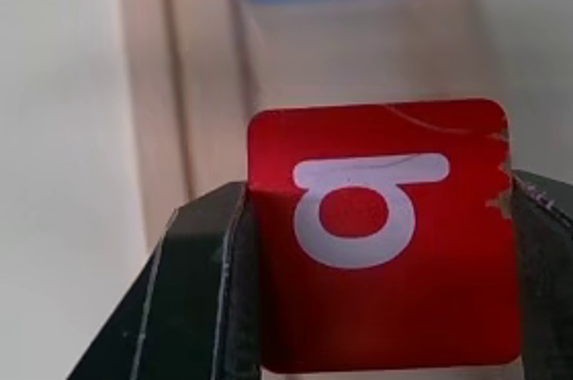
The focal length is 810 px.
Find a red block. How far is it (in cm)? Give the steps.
Position in the image: (381, 201)
Opposite edges: (375, 107), (390, 368)
Span in pixels = sqrt((390 - 375)^2 + (368 - 107)^2) = 261 px
Actual span ≈ 3.2 cm
Depth = focal length * actual span / span in pixels = 810 * 3.2 / 261 = 9.9 cm
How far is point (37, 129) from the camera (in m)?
0.141
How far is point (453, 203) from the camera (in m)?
0.097
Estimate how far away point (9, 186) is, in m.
0.137
